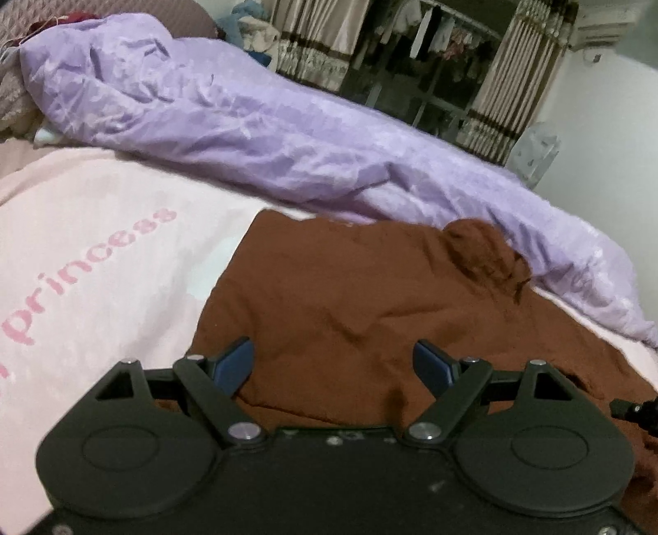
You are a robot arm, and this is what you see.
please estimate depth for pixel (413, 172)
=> Roughly 0.437 metres.
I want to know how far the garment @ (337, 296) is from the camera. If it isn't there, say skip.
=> Roughly 0.206 metres.
